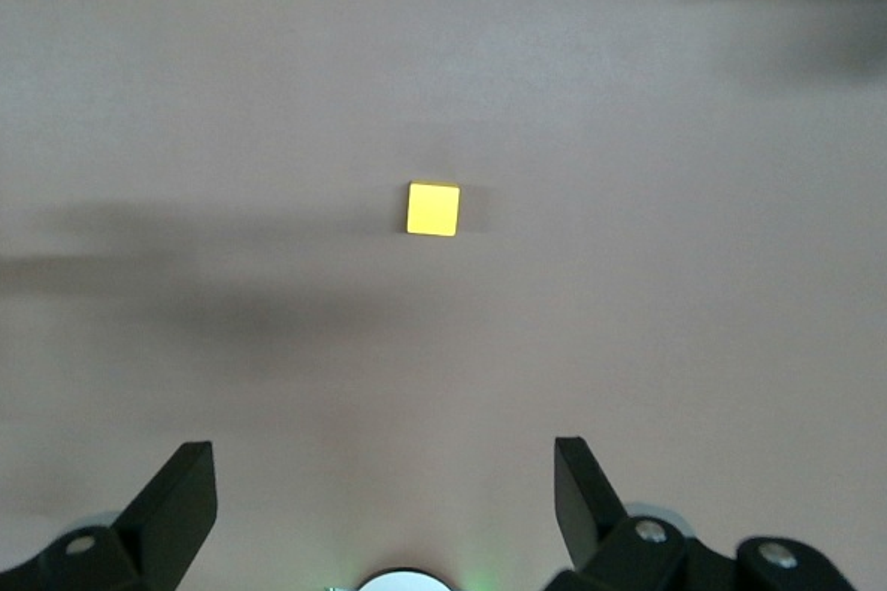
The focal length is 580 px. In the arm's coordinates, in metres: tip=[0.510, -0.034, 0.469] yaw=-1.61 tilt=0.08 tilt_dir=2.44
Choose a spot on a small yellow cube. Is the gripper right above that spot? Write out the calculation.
Small yellow cube: pixel (435, 200)
Spot straight below the gripper: (428, 224)
Offset right in the picture ≈ 0.007 m
Offset up in the picture ≈ 0.024 m
Picture right, in the arm's axes = (cos(yaw), sin(yaw)) = (cos(-1.61), sin(-1.61)) = (-0.039, -0.999)
Picture up, in the arm's axes = (-sin(yaw), cos(yaw)) = (0.999, -0.039)
Move = offset right × picture right + offset up × picture up = 0.007 × (-0.039, -0.999) + 0.024 × (0.999, -0.039) = (0.024, -0.008) m
Target = tip + move = (0.510, -0.034) + (0.024, -0.008) = (0.534, -0.042) m
Distance to move = √(0.024² + (-0.008)²) = 0.025 m
Lined up (within 0.02 m)? 0.025 ≥ 0.02, so no
